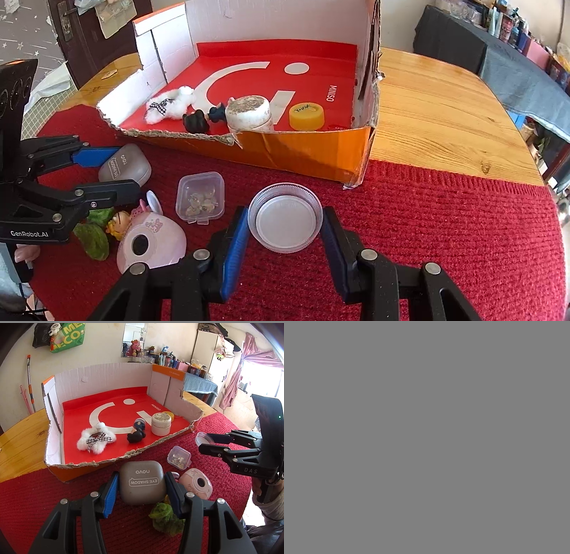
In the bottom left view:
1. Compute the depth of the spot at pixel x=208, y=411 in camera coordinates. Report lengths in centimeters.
35.0 centimeters.
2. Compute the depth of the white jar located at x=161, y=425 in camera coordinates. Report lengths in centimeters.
17.7 centimeters.
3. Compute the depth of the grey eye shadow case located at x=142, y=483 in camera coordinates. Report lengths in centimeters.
10.1 centimeters.
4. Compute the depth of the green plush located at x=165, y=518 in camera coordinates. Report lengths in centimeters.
8.8 centimeters.
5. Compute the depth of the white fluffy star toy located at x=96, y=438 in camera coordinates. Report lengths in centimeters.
14.8 centimeters.
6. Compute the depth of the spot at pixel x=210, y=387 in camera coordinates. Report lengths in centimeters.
112.6 centimeters.
